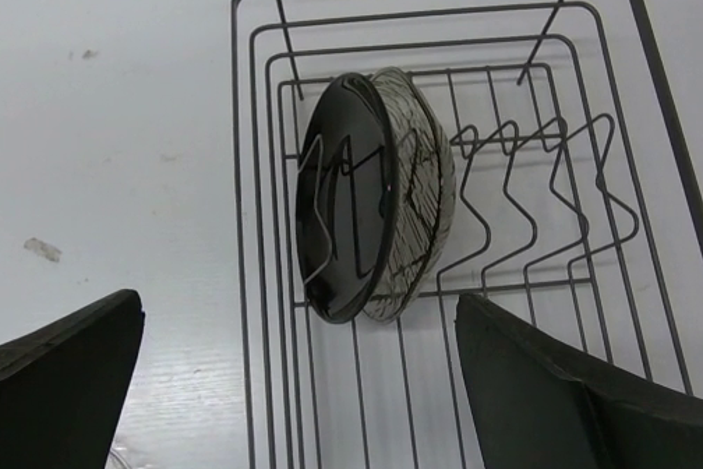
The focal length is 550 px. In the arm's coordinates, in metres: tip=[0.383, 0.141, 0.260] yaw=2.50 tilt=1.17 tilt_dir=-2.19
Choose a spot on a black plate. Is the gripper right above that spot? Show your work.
Black plate: pixel (348, 186)
Where the gripper would land: (328, 365)
Offset right in the image ≈ 0.014 m
Offset up in the image ≈ 0.093 m
Image right, in the arm's axes = (cos(yaw), sin(yaw)) = (cos(2.50), sin(2.50)) = (-0.801, 0.598)
Image up, in the arm's axes = (-sin(yaw), cos(yaw)) = (-0.598, -0.801)
Move = offset right * image right + offset up * image up = 0.014 * (-0.801, 0.598) + 0.093 * (-0.598, -0.801) = (-0.067, -0.066) m
Goal = tip + move = (0.383, 0.141) + (-0.067, -0.066) = (0.316, 0.075) m
Distance to move = sqrt((-0.067)^2 + (-0.066)^2) = 0.094 m
Lined up (within 0.02 m)? 0.094 >= 0.02, so no
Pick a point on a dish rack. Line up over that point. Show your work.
Dish rack: pixel (493, 32)
Where the gripper would land: (328, 365)
Offset right in the image ≈ 0.136 m
Offset up in the image ≈ 0.266 m
Image right, in the arm's axes = (cos(yaw), sin(yaw)) = (cos(2.50), sin(2.50)) = (-0.801, 0.598)
Image up, in the arm's axes = (-sin(yaw), cos(yaw)) = (-0.598, -0.801)
Move = offset right * image right + offset up * image up = 0.136 * (-0.801, 0.598) + 0.266 * (-0.598, -0.801) = (-0.268, -0.132) m
Goal = tip + move = (0.383, 0.141) + (-0.268, -0.132) = (0.115, 0.009) m
Distance to move = sqrt((-0.268)^2 + (-0.132)^2) = 0.299 m
Lined up to begin with (within 0.02 m)? 0.299 >= 0.02, so no
